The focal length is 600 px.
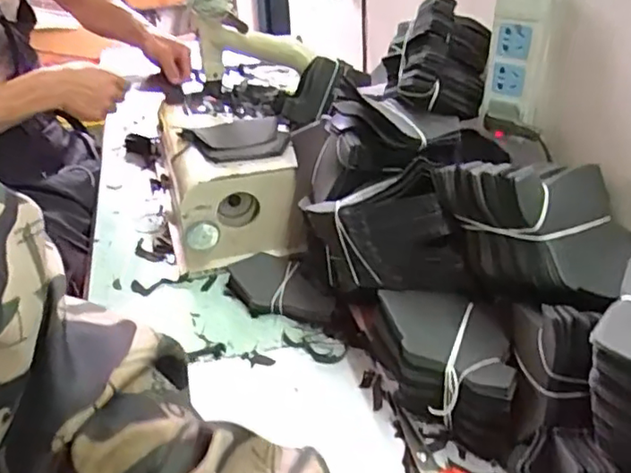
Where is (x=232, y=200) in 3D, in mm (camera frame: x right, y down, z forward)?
(-115, -50, 835)

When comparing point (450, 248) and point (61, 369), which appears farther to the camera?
point (450, 248)

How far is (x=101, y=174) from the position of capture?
1.07m

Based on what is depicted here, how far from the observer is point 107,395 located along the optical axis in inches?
11.86

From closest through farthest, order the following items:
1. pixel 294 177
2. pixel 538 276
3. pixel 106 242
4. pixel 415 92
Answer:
pixel 538 276 → pixel 415 92 → pixel 294 177 → pixel 106 242

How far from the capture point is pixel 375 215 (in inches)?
23.91

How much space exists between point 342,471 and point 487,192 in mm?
300

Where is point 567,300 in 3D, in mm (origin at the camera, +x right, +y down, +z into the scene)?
(210, 53, 500)

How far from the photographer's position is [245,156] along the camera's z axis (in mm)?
824

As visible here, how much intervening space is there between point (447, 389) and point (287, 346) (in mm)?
222

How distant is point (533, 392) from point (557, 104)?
0.31m

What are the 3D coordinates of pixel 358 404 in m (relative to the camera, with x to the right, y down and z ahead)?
(0.047, 0.180, 0.652)

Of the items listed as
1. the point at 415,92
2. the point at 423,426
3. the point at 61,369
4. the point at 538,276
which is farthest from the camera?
the point at 415,92

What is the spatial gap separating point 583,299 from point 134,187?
0.77 m

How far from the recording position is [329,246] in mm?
698

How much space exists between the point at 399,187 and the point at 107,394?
15.19 inches

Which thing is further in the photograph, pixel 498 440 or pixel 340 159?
pixel 340 159

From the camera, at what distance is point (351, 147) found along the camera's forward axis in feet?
2.22

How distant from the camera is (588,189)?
540 mm

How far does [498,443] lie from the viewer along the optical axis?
57.5 centimetres

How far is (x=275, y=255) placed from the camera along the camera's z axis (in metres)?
0.87

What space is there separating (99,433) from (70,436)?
0.01 metres

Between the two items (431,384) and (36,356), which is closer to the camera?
(36,356)
